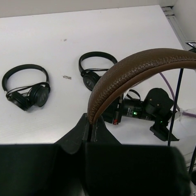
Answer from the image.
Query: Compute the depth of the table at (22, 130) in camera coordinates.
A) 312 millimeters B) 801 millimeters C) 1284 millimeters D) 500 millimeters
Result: D)
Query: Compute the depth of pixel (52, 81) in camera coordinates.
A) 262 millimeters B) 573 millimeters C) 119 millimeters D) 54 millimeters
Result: B)
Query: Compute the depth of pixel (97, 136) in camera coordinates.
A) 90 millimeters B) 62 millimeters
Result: A)
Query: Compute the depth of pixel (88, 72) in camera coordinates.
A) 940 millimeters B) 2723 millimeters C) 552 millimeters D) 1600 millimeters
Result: C)
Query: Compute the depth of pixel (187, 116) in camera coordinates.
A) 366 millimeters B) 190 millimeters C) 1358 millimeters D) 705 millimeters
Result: A)
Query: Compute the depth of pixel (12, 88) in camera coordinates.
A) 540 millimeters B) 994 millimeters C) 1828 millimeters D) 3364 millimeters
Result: A)
